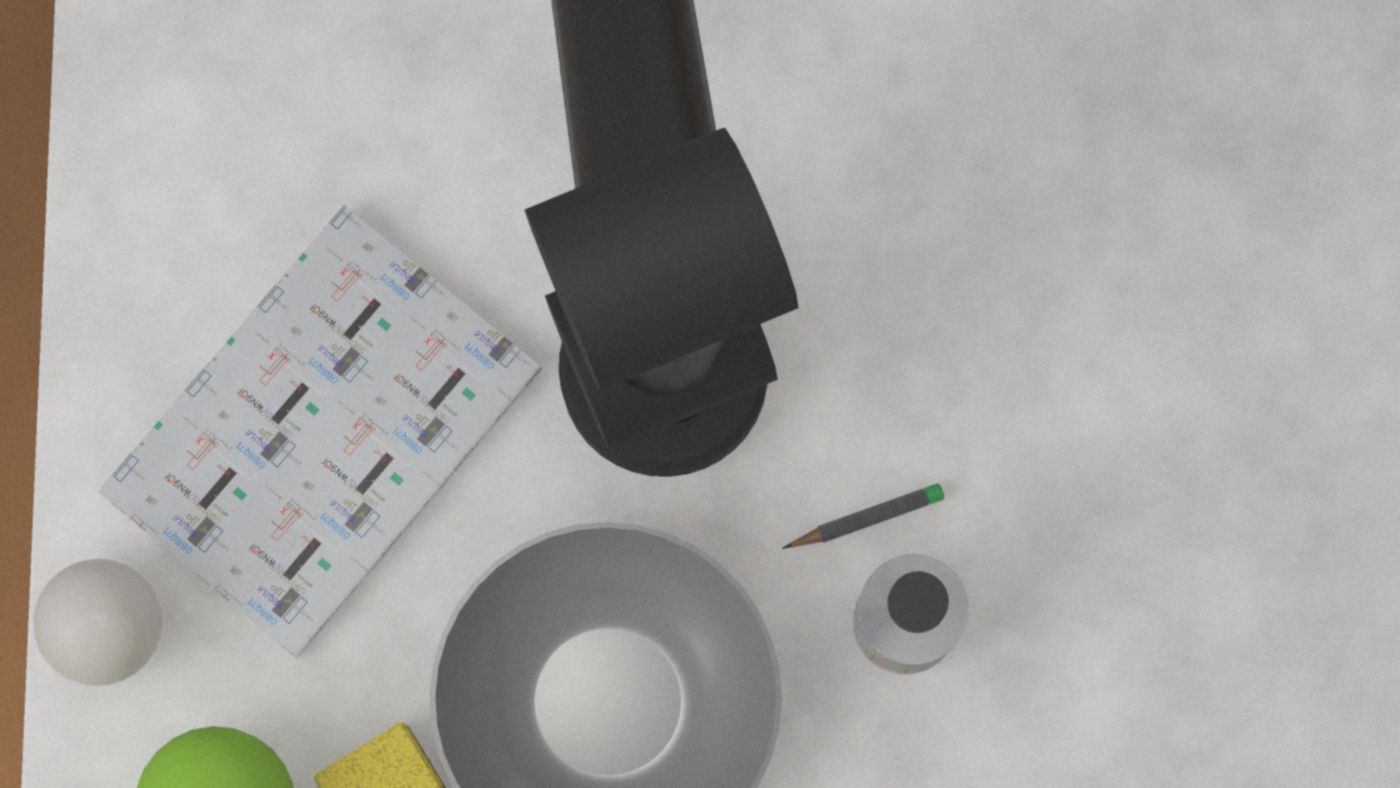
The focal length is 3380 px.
<question>How far apart, point to point, are the pencil located at 871,516 and the ball located at 97,622?
[A] 0.41 m
[B] 0.82 m</question>
<answer>A</answer>
<question>Determine whether the ball located at 97,622 is positioned at a distance of less than 1 m from the camera.
[A] No
[B] Yes</question>
<answer>A</answer>
<question>dist the bottle located at 910,614 to the book located at 320,431?
[A] 0.35 m
[B] 0.16 m
[C] 0.72 m</question>
<answer>A</answer>
<question>How far is the pencil located at 871,516 from where the picture was taken?
[A] 0.62 m
[B] 1.06 m
[C] 3.06 m
[D] 1.80 m</question>
<answer>D</answer>
